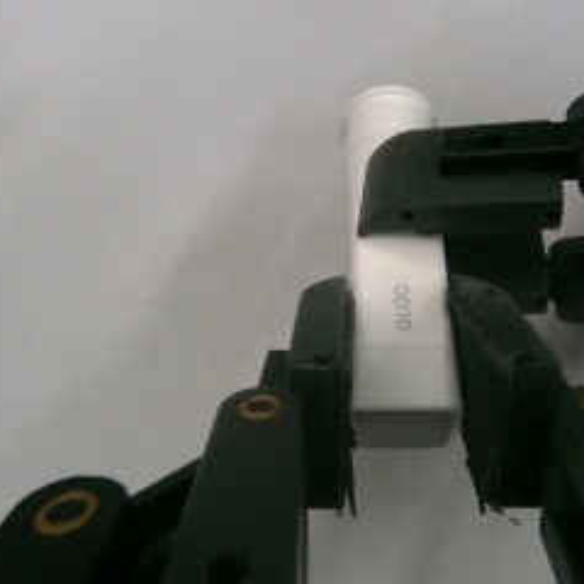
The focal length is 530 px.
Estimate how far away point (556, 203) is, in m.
0.095
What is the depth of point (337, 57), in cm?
22.6
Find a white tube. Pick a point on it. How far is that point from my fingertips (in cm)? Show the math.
Where the fingertips would meet: pixel (388, 327), depth ≈ 11.4 cm
White tube: pixel (405, 368), depth ≈ 8.3 cm
Forward = object depth - fingertip depth = 8.3 - 11.4 = -3.1 cm
Right of the fingertips ≈ 0.0 cm
Down from the fingertips ≈ 0.4 cm
Total distance = sqrt(forward^2 + right^2 + down^2) = sqrt((-3.1)^2 + 0.0^2 + 0.4^2) = 3.1 cm
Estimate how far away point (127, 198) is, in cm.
19.0
